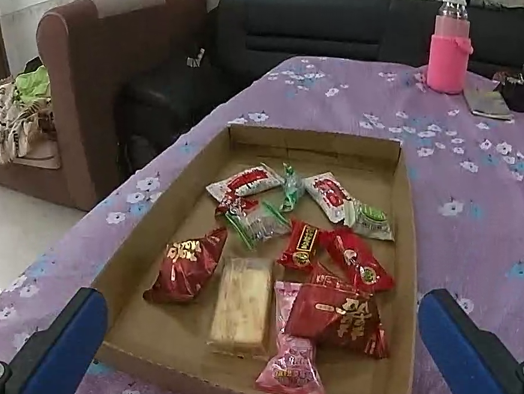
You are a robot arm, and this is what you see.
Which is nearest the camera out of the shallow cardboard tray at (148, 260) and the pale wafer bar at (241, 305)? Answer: The nearer one is the pale wafer bar.
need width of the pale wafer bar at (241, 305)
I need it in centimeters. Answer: Maybe 3.8cm.
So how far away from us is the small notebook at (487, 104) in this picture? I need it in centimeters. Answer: Somewhere near 57.5cm.
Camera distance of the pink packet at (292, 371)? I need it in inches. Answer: It's about 7.4in away.
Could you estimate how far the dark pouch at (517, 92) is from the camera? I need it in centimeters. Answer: The depth is 56.2cm.
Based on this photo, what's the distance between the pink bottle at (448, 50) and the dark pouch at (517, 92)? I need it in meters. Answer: Best guess: 0.158m.
